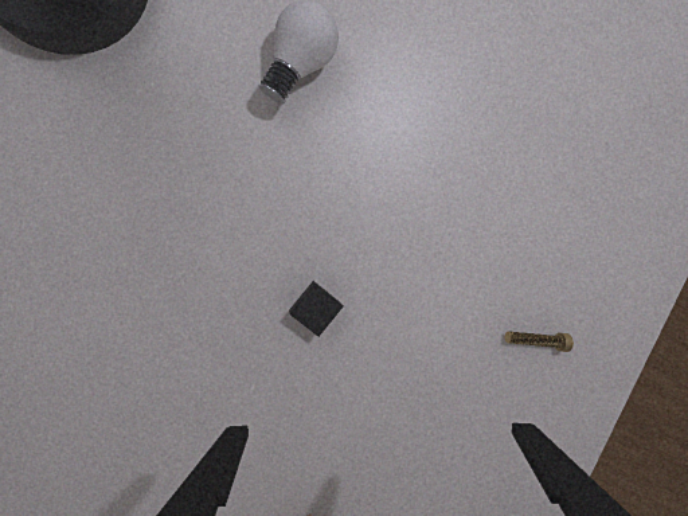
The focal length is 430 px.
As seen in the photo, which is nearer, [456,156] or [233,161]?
[233,161]

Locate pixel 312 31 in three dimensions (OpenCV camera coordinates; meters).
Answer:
(-0.016, -0.117, 0.220)

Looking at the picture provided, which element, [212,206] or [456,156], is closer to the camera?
[212,206]

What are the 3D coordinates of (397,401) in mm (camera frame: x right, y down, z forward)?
(34, 93, 276)

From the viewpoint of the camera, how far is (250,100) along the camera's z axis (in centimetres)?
25.0

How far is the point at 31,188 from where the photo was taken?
0.236 metres

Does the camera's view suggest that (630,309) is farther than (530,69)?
Yes

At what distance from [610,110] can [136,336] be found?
1.099 ft

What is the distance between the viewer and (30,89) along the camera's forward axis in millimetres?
233

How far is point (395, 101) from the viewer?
0.263 meters

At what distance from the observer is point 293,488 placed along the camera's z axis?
26.9 centimetres

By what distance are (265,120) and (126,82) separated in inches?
3.08

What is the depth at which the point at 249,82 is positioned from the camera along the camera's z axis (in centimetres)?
25.0

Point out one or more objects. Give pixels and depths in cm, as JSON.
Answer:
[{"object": "bolt", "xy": [542, 340], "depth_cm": 27.8}, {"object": "block", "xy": [316, 308], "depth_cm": 24.8}, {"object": "bulb", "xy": [300, 46], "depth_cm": 22.3}]

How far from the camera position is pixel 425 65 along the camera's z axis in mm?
265

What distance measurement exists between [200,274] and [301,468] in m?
0.137

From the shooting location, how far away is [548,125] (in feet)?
0.918

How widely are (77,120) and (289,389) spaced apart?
19.7 centimetres
